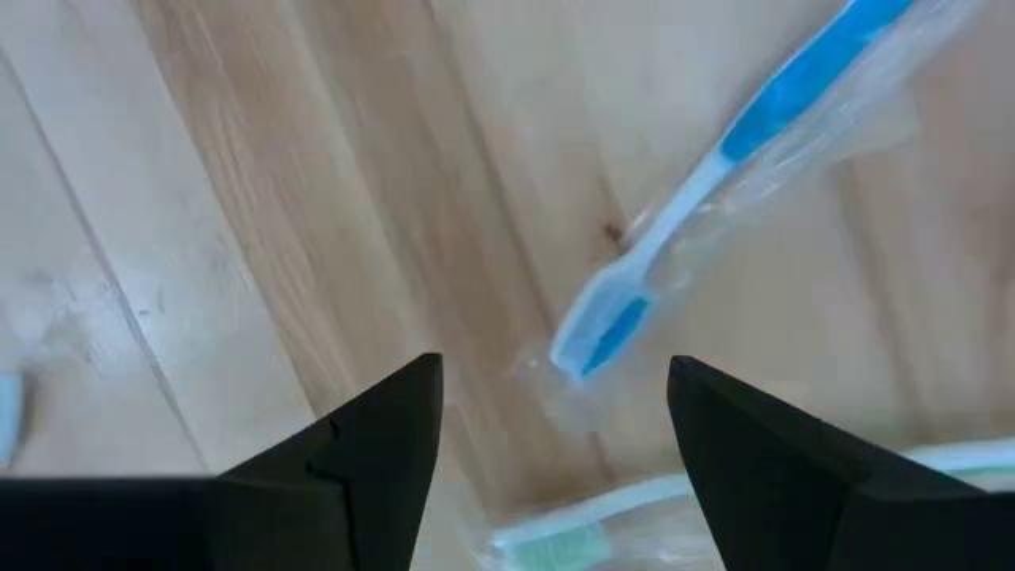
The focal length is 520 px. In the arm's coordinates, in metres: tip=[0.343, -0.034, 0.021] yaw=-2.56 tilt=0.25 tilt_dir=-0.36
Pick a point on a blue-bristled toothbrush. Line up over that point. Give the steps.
Blue-bristled toothbrush: pixel (611, 308)
Where the gripper would land: (561, 346)
Error right in the image ~ 0.012 m
Error up in the image ~ 0.010 m
Image right, in the arm's axes = (cos(yaw), sin(yaw)) = (cos(-2.56), sin(-2.56)) = (-0.836, -0.549)
Image up, in the arm's axes = (-sin(yaw), cos(yaw)) = (0.549, -0.836)
Move = error right * image right + error up * image up = 0.012 * (-0.836, -0.549) + 0.010 * (0.549, -0.836) = (-0.005, -0.015) m
Target = tip + move = (0.343, -0.034) + (-0.005, -0.015) = (0.338, -0.049) m
Length of the move = sqrt((-0.005)**2 + (-0.015)**2) = 0.016 m
Already lined up (within 0.02 m)? 0.016 < 0.02, so yes
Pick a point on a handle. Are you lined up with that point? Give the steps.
Handle: pixel (801, 81)
Where the gripper would land: (561, 346)
Error right in the image ~ 0.052 m
Error up in the image ~ 0.063 m
Image right, in the arm's axes = (cos(yaw), sin(yaw)) = (cos(-2.56), sin(-2.56)) = (-0.836, -0.549)
Image up, in the arm's axes = (-sin(yaw), cos(yaw)) = (0.549, -0.836)
Move = error right * image right + error up * image up = 0.052 * (-0.836, -0.549) + 0.063 * (0.549, -0.836) = (-0.009, -0.081) m
Target = tip + move = (0.343, -0.034) + (-0.009, -0.081) = (0.334, -0.115) m
Length of the move = sqrt((-0.009)**2 + (-0.081)**2) = 0.081 m
Lined up (within 0.02 m)? 0.081 >= 0.02, so no
